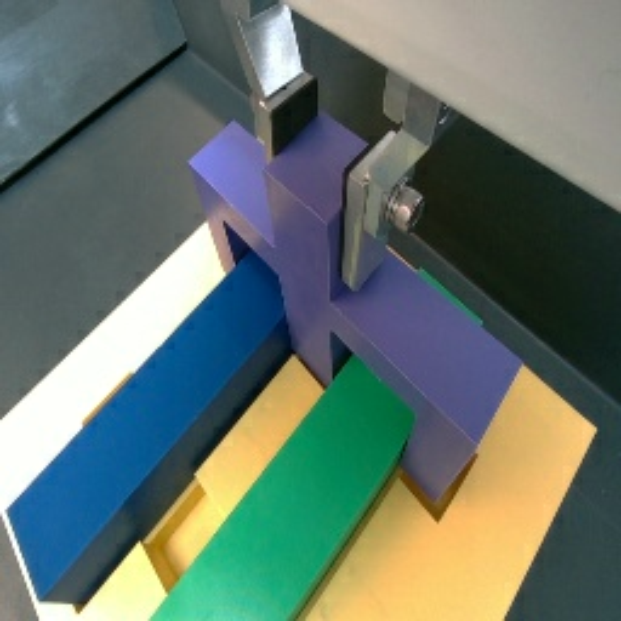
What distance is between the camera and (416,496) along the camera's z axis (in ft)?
0.62

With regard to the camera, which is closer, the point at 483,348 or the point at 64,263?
the point at 483,348

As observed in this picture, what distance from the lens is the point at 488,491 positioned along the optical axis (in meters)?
0.17

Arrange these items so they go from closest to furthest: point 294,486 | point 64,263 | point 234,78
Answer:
point 294,486 → point 64,263 → point 234,78

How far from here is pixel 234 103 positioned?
390mm

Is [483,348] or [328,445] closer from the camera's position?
[483,348]

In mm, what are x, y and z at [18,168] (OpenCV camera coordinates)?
(-280, -104, 368)

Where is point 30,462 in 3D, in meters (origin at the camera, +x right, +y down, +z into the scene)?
(-0.144, 0.060, 0.197)

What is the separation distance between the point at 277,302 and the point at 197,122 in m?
0.25

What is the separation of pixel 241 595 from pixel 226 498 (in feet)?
0.14

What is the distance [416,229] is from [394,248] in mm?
22

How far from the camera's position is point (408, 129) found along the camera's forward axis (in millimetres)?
112

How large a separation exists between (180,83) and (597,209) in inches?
15.32

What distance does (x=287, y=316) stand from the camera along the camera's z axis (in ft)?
0.63

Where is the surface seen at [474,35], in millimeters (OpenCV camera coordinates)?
(29, -35, 63)

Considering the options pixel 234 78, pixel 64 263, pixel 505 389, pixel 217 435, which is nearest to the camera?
pixel 505 389

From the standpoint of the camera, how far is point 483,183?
239mm

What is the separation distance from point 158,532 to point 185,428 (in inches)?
2.06

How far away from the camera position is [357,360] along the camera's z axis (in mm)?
177

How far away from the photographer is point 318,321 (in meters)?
0.17

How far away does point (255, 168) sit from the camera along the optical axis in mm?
184

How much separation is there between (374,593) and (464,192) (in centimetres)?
19.3
